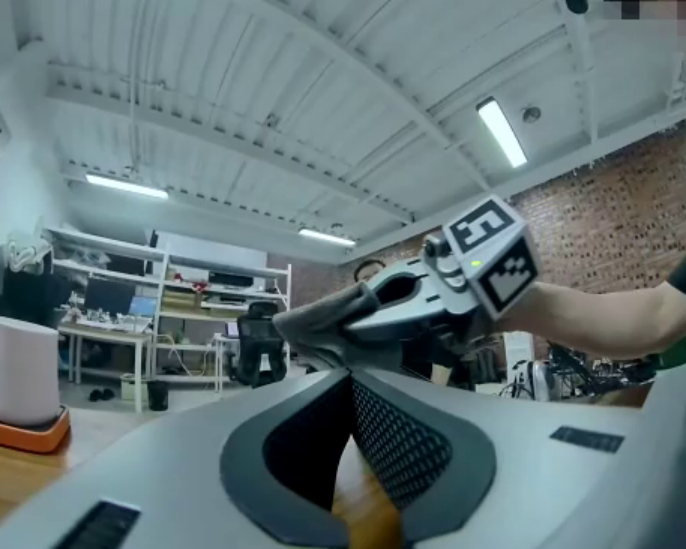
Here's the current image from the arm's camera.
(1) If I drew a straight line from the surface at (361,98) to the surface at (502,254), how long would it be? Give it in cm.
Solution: 233.0 cm
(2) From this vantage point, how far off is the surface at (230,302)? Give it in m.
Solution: 3.482 m
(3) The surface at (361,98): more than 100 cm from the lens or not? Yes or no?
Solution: yes
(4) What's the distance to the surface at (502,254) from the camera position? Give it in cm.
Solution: 14.1 cm
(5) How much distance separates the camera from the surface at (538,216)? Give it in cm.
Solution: 234.6 cm
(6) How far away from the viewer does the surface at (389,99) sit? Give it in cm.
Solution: 160.9 cm
